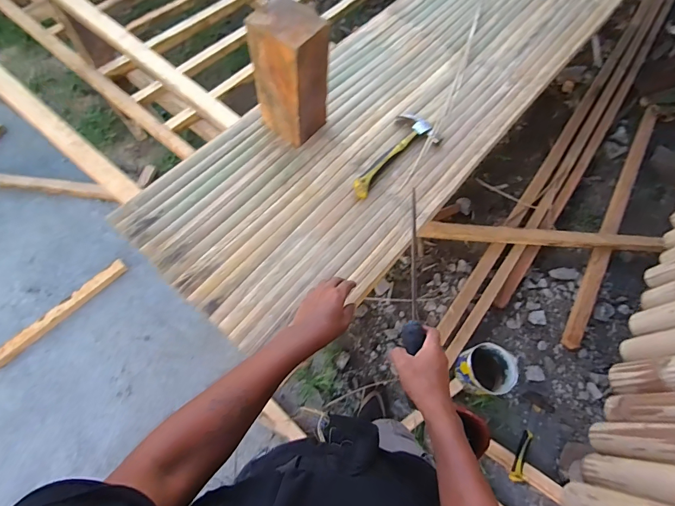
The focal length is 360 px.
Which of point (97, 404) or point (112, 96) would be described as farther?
point (112, 96)

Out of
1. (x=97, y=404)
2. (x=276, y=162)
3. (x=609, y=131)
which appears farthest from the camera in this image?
(x=609, y=131)

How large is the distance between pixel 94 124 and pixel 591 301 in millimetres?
2504

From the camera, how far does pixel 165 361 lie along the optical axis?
1.391 meters

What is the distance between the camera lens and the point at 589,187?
1.930 meters

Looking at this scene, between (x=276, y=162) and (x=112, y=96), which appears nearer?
(x=276, y=162)

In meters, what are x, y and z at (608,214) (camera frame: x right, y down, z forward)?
(1.366, -0.193, 1.837)

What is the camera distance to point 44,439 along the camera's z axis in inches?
50.01

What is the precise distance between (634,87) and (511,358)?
199.9cm

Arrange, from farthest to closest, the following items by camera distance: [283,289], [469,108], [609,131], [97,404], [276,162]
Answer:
[609,131] → [97,404] → [469,108] → [276,162] → [283,289]

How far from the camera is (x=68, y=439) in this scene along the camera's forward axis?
1252mm

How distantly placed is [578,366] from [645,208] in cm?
105.4

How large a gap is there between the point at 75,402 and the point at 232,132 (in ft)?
3.770

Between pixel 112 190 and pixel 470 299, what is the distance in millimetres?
1345

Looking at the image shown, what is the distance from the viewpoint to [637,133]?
2043 millimetres

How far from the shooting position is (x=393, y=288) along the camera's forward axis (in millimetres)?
1604

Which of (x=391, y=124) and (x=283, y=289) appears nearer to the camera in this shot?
(x=283, y=289)

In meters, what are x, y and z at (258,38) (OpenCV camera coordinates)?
(-0.140, -0.379, 0.644)

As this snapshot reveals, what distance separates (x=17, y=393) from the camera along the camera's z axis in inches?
51.15

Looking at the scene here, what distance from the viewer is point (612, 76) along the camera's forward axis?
2.210 m

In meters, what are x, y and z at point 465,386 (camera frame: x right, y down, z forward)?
(0.476, 0.499, 1.358)

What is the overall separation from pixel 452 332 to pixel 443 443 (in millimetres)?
1117

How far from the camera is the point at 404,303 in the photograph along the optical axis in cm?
157.3
